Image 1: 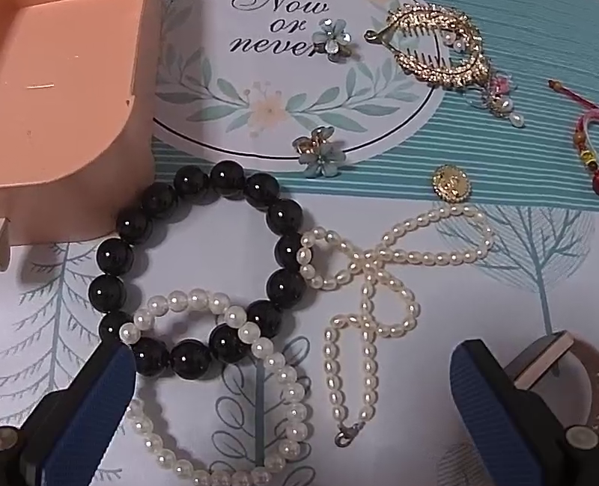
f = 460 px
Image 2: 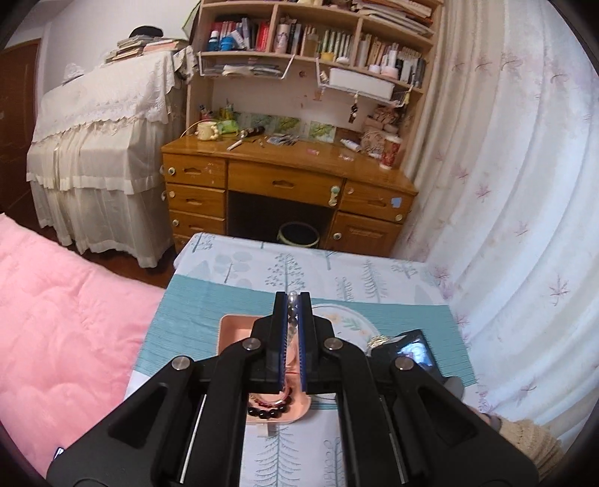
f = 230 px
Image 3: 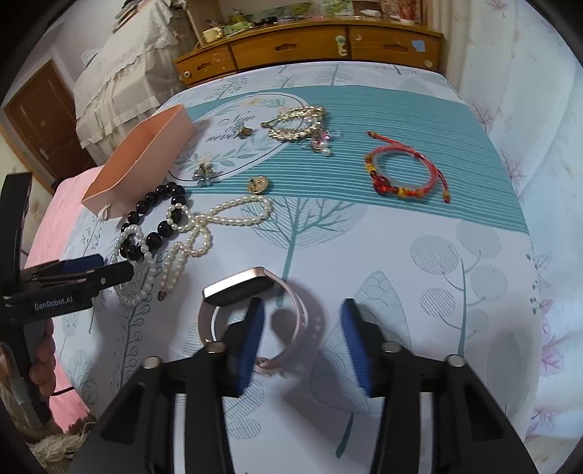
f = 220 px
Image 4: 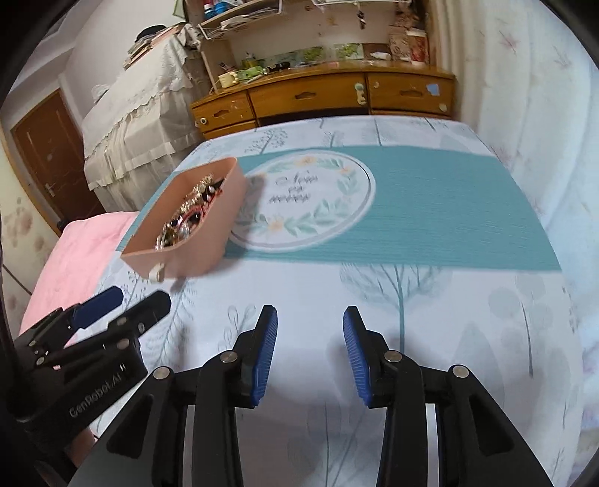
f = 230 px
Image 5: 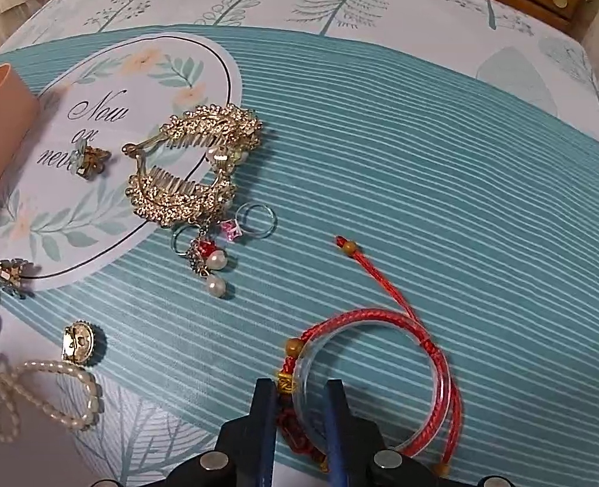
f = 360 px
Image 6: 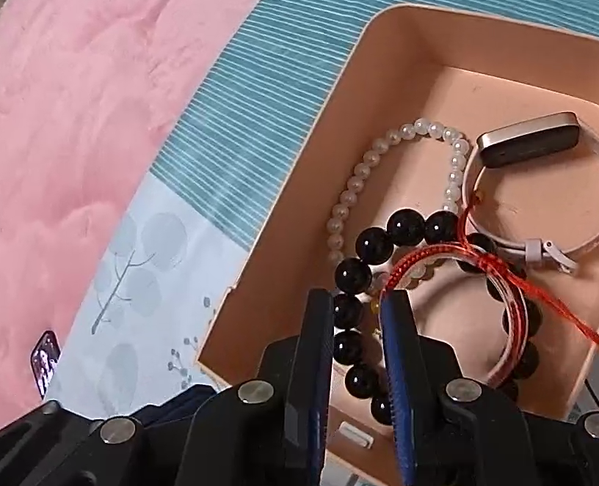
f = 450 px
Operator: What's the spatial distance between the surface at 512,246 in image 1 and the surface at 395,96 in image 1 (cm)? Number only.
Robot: 9.9
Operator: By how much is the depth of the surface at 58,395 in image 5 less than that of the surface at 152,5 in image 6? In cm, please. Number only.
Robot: 47.6
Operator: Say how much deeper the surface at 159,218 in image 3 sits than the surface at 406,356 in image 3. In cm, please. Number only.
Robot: 12.7
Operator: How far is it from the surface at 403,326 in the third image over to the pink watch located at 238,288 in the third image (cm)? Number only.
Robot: 9.9
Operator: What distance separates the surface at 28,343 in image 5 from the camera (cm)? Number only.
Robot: 13.7
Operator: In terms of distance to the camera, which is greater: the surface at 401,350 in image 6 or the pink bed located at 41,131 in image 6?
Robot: pink bed located at 41,131 in image 6
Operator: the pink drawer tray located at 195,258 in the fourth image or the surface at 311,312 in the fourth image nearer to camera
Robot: surface at 311,312 in the fourth image
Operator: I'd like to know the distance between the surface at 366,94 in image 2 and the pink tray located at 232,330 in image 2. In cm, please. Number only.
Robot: 107.6
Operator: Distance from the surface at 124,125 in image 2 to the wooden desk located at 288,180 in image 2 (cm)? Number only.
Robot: 87.0
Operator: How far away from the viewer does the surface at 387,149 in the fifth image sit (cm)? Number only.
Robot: 16.6
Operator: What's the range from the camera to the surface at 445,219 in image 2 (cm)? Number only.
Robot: 72.8
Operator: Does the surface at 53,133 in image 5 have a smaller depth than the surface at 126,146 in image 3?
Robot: Yes.
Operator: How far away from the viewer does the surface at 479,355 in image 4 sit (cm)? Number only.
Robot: 12.6
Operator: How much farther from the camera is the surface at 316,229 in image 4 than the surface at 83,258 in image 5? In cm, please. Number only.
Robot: 8.1
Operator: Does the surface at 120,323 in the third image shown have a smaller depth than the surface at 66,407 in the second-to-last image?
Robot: No.
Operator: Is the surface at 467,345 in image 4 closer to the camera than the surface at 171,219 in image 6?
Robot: Yes.
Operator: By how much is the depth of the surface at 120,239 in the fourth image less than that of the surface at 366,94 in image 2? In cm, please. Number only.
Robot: 32.0
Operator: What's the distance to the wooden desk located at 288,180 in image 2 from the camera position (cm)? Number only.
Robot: 94.5
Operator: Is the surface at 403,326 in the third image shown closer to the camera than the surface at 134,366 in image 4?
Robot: No.
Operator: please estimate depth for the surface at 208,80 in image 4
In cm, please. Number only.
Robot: 94.3
